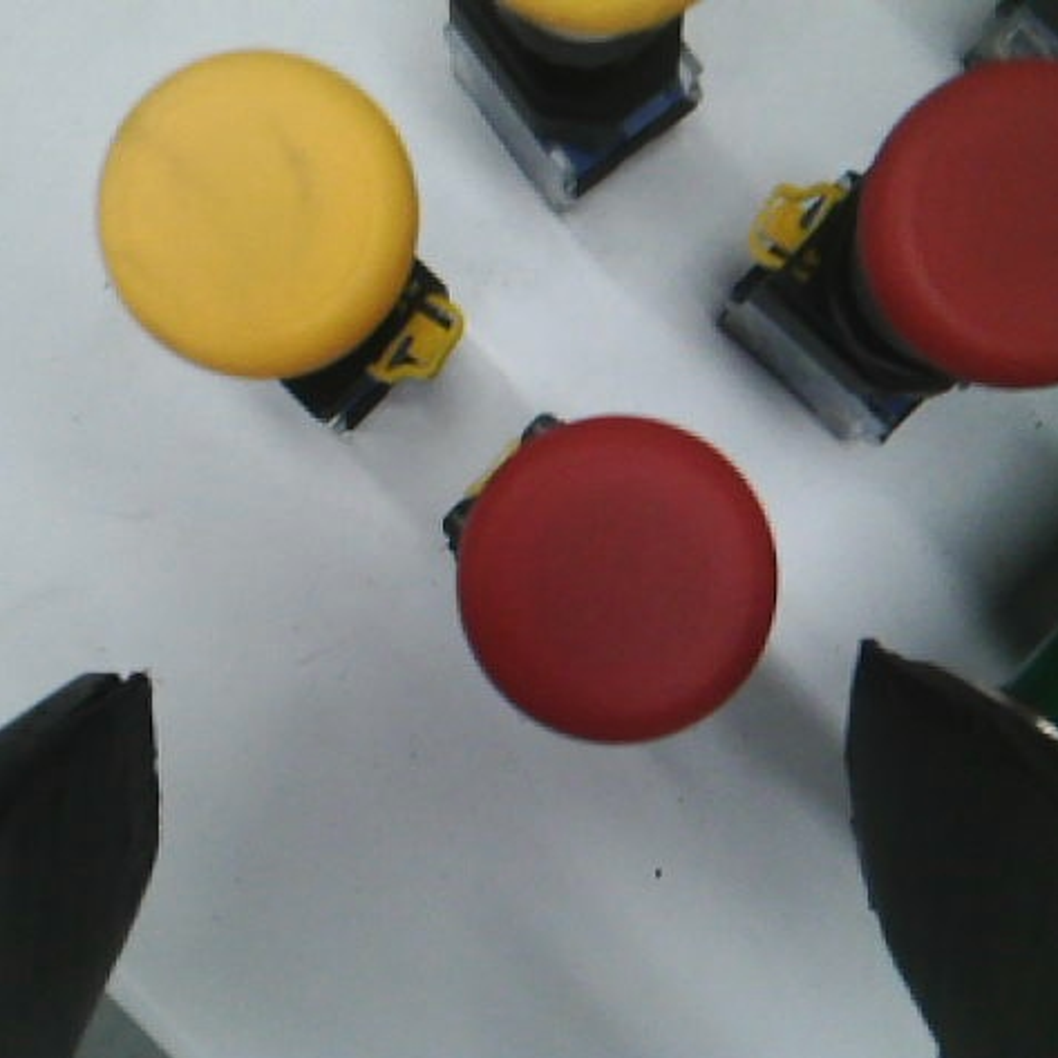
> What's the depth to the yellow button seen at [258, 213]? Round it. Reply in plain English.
The yellow button seen at [258, 213] appears at a camera distance of 13 cm.
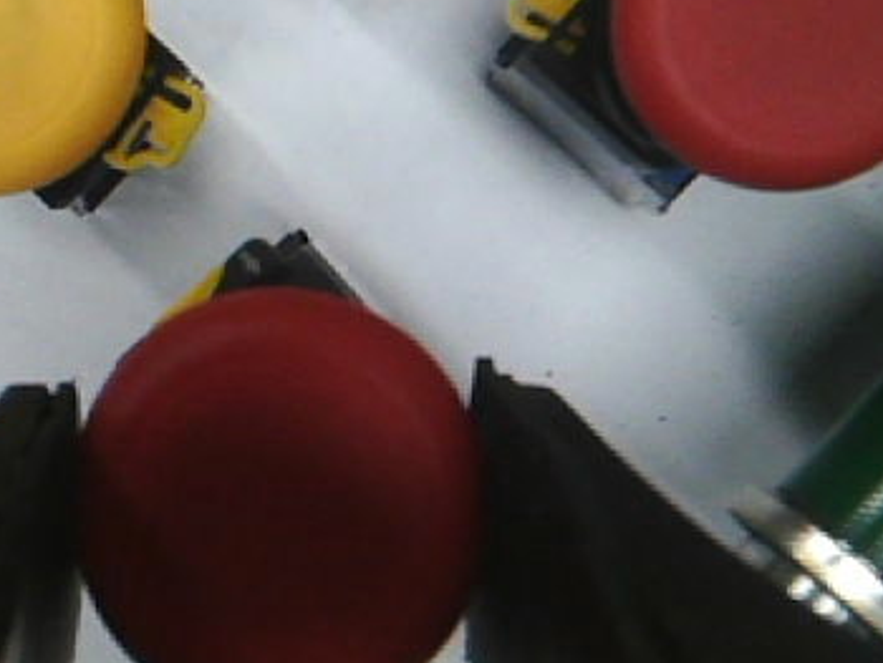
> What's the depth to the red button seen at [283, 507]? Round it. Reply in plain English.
The red button seen at [283, 507] appears at a camera distance of 11 cm.
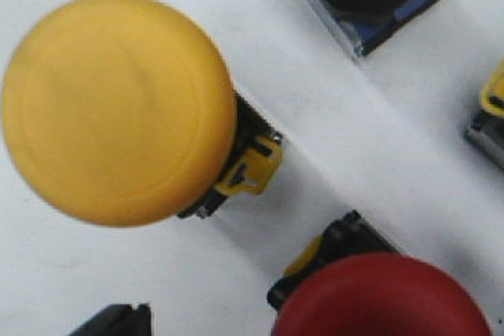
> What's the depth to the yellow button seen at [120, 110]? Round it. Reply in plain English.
The yellow button seen at [120, 110] appears at a camera distance of 11 cm.
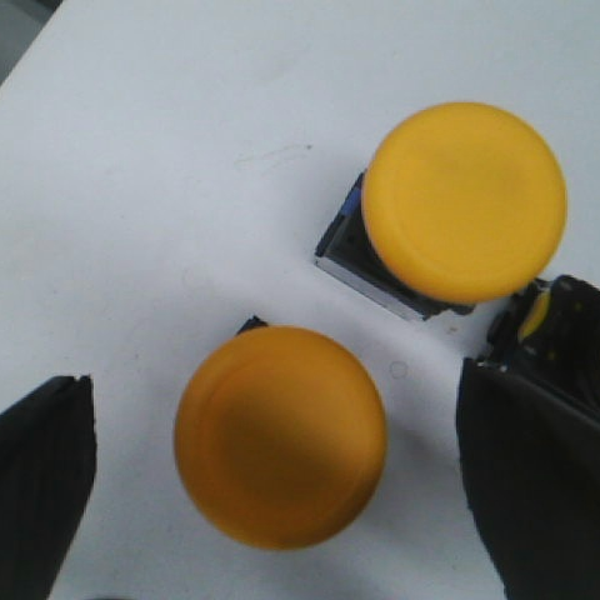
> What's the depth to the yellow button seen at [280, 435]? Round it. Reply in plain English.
The yellow button seen at [280, 435] appears at a camera distance of 11 cm.
